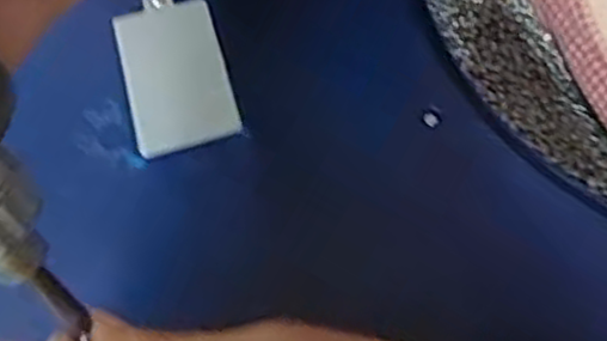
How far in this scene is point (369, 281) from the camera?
10.58 inches

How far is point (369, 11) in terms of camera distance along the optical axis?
0.305m

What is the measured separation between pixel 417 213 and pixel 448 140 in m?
0.027

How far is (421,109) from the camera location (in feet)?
0.925

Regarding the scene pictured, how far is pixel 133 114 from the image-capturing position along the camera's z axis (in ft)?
0.936

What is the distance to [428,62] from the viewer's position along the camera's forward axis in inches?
11.35

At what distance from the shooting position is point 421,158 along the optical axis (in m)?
0.277

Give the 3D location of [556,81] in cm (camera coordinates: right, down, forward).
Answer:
(11.2, -3.9, 36.1)

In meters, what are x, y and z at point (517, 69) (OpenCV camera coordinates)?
(0.096, -0.045, 0.368)

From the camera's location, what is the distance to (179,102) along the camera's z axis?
289 millimetres

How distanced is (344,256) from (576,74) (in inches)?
5.37

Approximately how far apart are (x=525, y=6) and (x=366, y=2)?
4.41 inches

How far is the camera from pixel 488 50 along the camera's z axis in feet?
1.233

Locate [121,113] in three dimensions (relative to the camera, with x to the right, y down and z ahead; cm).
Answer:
(-5.9, -1.9, 28.7)

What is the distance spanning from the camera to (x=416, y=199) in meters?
0.275
